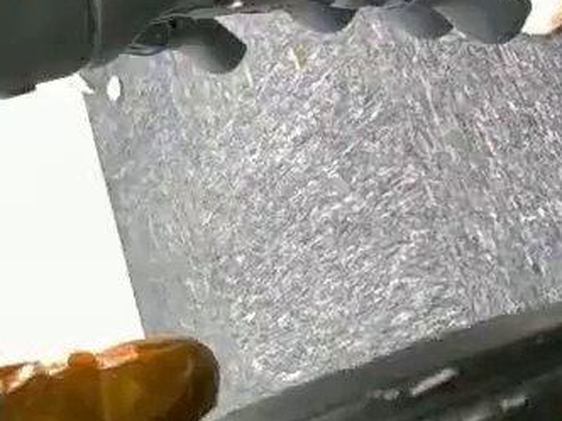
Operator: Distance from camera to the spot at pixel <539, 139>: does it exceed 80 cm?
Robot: no
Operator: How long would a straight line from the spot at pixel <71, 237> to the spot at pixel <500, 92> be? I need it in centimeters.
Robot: 44.7
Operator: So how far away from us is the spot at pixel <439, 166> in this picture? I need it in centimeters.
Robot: 42.2
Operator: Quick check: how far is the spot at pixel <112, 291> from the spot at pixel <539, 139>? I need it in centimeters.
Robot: 45.2
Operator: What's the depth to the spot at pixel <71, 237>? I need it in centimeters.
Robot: 69.4
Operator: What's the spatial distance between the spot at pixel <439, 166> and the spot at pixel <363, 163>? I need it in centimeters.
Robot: 6.5
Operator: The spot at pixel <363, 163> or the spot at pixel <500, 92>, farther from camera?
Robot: spot at pixel <363, 163>
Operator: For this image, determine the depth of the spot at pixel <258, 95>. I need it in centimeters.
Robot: 55.4
